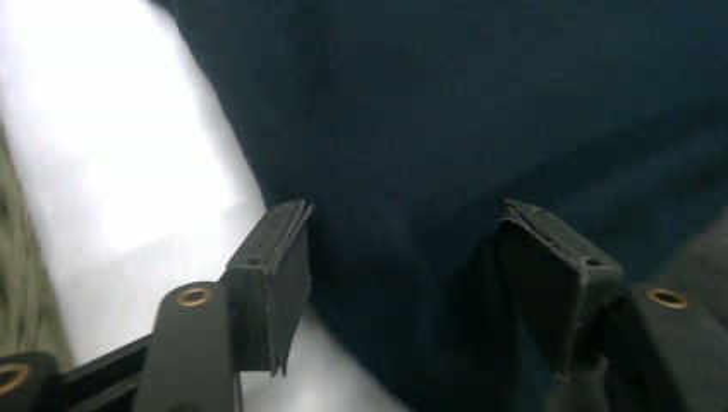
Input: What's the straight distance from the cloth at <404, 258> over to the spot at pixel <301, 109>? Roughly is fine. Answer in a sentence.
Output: Going straight from the cloth at <404, 258> to the spot at pixel <301, 109> covers 0.06 metres.
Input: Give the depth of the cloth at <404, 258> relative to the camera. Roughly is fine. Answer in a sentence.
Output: The range from the camera to the cloth at <404, 258> is 0.10 metres.
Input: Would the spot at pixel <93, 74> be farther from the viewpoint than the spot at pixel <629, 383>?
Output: Yes.
